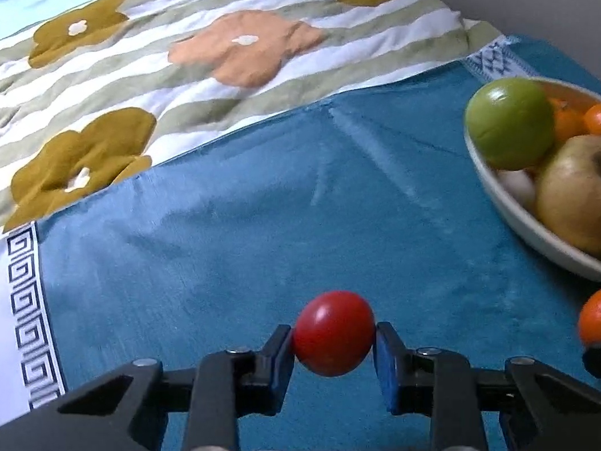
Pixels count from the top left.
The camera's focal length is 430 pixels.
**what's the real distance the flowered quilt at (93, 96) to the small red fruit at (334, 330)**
about 28.2 inches

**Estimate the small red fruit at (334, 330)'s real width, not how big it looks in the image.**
about 1.1 inches

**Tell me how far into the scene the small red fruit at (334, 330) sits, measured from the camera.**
about 5.5 inches

